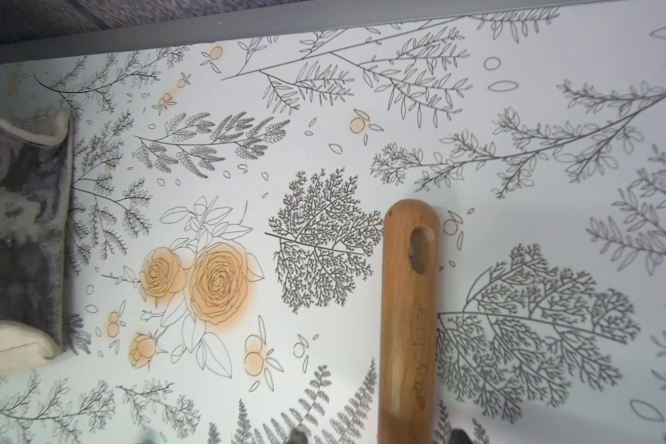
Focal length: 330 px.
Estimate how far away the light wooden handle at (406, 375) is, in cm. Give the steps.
Real size ≈ 1.9 cm
Edge pixels: (379, 375), (434, 377)
Size in the image = √((434 − 379)² + (377 − 375)²) = 55 px
Distance from the camera = focal length × real size / size in the image = 330 × 1.9 / 55 = 11.4 cm
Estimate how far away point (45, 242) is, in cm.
20.3
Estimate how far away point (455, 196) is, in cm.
13.6
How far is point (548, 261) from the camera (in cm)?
12.1
